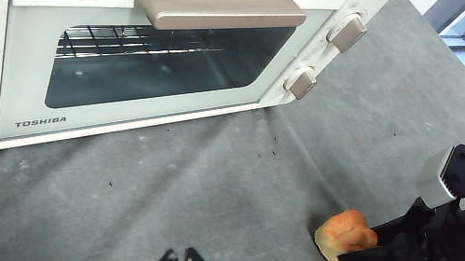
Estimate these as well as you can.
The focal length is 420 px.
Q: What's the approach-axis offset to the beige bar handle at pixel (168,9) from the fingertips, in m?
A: I'd say 0.155 meters.
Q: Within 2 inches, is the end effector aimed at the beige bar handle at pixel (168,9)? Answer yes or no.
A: No.
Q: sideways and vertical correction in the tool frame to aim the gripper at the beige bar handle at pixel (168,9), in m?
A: Move 0.008 meters to the left and 0.067 meters up.
